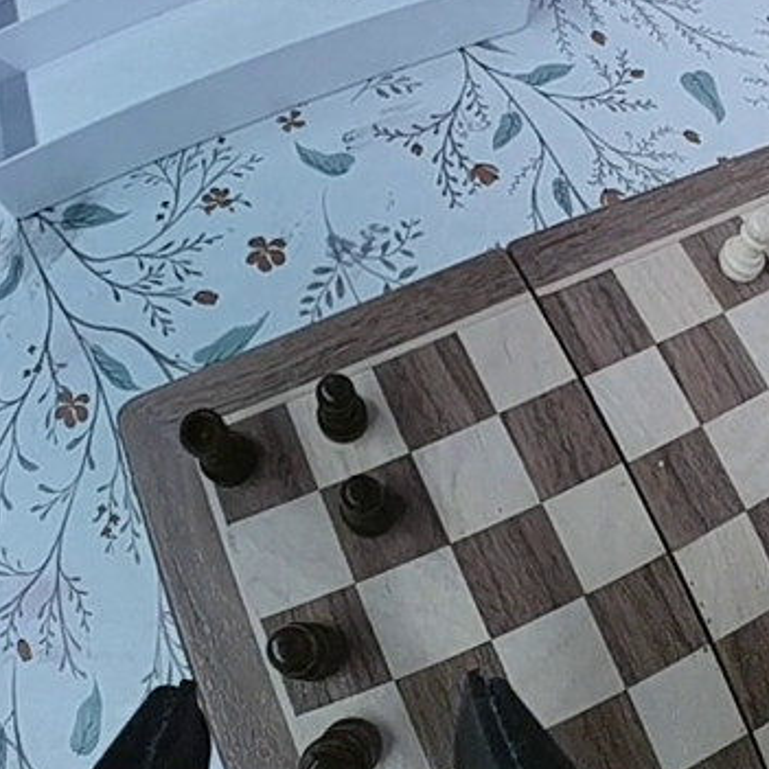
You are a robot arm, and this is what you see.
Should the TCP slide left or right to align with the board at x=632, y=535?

right

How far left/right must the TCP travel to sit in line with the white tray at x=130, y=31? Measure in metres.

left by 0.097

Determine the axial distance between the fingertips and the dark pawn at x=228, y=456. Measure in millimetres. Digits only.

116

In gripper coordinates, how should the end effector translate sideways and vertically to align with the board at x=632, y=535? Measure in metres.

right by 0.091, then down by 0.052

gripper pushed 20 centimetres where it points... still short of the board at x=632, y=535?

Nope

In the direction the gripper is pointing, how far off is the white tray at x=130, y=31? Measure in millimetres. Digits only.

332

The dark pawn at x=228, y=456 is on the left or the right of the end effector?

left

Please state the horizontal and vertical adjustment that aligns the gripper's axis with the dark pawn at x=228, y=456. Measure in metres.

left by 0.026, then down by 0.036

